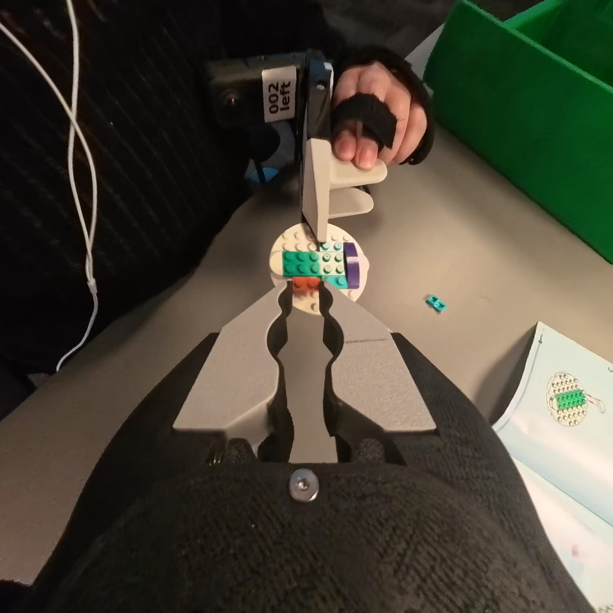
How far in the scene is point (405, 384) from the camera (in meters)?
0.07

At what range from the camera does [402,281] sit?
0.841ft

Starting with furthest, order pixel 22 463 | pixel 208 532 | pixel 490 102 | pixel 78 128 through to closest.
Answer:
pixel 490 102 > pixel 22 463 > pixel 78 128 > pixel 208 532

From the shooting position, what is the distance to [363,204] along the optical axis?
0.21 metres

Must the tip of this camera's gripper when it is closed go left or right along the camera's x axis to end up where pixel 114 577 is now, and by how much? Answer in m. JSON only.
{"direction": "left", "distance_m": 0.029}

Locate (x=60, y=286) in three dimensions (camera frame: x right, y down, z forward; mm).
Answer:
(-186, -15, 194)

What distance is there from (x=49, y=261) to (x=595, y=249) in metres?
0.47

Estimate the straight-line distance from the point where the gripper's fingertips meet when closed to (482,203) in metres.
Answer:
0.25

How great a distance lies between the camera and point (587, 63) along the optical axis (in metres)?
0.32

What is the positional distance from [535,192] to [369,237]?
17.8 centimetres

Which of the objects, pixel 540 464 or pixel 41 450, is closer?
pixel 540 464

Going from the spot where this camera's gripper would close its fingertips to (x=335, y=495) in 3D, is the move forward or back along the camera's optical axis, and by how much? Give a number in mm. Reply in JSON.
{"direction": "back", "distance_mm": 105}

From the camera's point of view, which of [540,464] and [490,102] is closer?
[540,464]

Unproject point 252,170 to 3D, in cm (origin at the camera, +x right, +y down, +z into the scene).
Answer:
(-7.9, -19.7, 37.1)

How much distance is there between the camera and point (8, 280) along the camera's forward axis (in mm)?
175

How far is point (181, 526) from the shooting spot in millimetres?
45

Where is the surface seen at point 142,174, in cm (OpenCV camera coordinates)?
(-12.5, -10.0, 19.6)

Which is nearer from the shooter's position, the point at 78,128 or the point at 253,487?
the point at 253,487

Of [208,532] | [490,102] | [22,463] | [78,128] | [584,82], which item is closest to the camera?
[208,532]

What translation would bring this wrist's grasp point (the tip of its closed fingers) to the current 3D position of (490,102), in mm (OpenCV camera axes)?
(182, -188, 101)

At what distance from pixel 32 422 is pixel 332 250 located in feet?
1.01

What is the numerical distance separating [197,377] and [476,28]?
35.8cm

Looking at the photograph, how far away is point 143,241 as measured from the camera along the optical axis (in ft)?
0.70

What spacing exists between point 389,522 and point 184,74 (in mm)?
292

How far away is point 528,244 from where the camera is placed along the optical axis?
0.26 m

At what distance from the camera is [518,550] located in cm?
4.4
